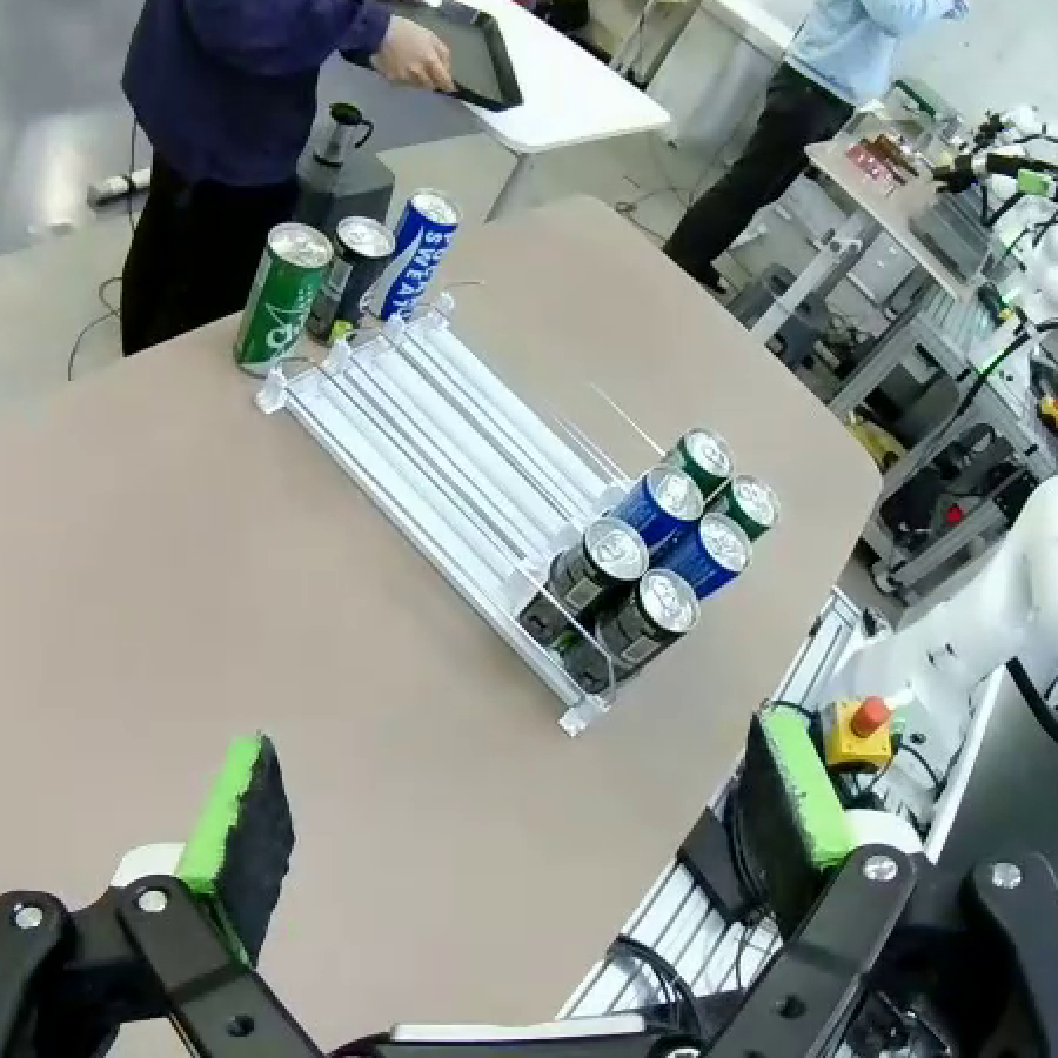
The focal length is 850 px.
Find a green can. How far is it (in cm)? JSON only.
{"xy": [297, 257], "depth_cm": 62.6}
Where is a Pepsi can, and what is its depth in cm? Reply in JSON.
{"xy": [711, 553], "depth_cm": 60.9}
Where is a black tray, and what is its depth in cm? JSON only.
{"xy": [501, 92], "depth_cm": 120.8}
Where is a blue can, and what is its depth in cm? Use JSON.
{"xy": [429, 222], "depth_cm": 74.0}
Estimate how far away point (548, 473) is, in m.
0.788
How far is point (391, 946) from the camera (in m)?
0.495
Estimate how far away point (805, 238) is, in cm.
335.7
